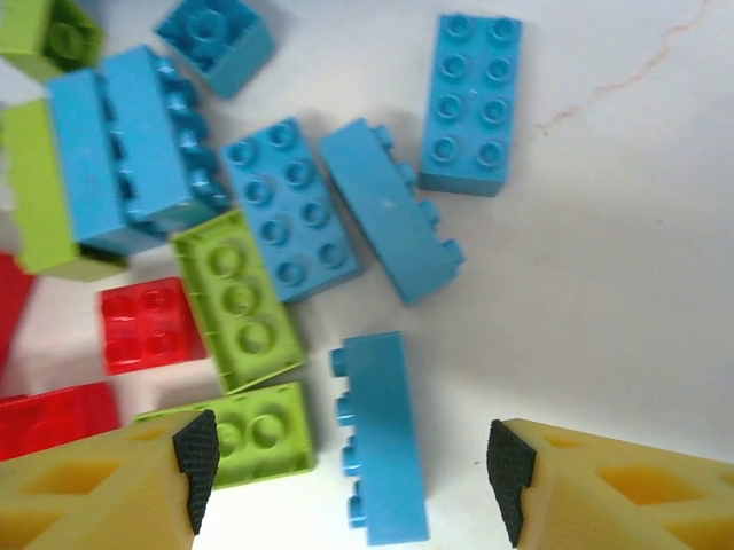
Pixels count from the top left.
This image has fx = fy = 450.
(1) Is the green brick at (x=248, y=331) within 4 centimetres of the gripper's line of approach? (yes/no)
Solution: no
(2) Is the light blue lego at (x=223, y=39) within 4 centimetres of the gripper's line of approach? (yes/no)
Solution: no
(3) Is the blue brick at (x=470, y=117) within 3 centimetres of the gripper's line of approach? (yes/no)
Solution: no
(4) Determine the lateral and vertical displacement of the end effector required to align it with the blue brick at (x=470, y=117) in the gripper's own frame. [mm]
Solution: right: 36 millimetres, up: 50 millimetres
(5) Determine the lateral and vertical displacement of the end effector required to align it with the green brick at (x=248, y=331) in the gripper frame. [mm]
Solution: left: 46 millimetres, down: 22 millimetres
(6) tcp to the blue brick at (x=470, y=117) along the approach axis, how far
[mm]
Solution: 102 millimetres
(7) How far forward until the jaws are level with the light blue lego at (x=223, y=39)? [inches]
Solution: 5 inches
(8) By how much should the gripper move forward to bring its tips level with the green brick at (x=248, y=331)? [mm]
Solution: 72 millimetres
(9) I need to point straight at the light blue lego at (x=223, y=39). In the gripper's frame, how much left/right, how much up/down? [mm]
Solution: left: 57 millimetres, up: 76 millimetres
